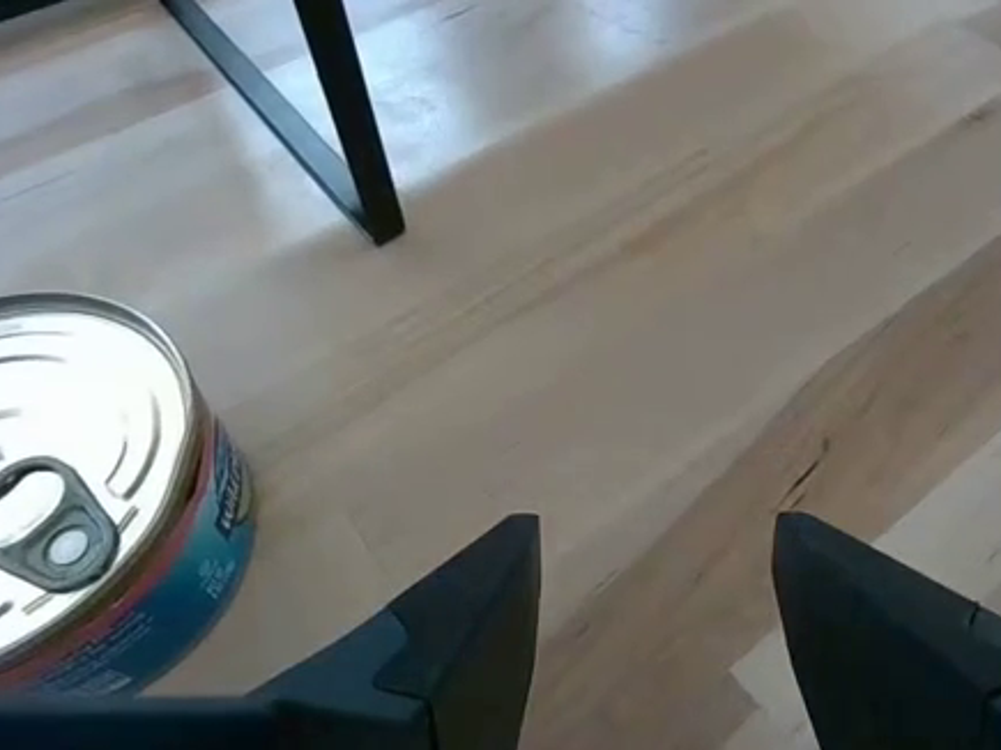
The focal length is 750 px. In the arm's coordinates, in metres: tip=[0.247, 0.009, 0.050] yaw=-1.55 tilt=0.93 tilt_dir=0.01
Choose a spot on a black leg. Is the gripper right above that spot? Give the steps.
Black leg: at (355, 139)
Going straight down, the gripper lands at: (641, 667)
Offset right in the image ≈ -0.075 m
Offset up in the image ≈ 0.130 m
Image right, in the arm's axes = (cos(yaw), sin(yaw)) = (cos(-1.55), sin(-1.55)) = (0.021, -1.000)
Image up, in the arm's axes = (-sin(yaw), cos(yaw)) = (1.000, 0.021)
Move = offset right × image right + offset up × image up = -0.075 × (0.021, -1.000) + 0.130 × (1.000, 0.021) = (0.128, 0.078) m
New position = tip + move = (0.247, 0.009) + (0.128, 0.078) = (0.375, 0.087) m
Distance to move = √(0.128² + 0.078²) = 0.150 m
Lined up (within 0.02 m)? 0.150 ≥ 0.02, so no
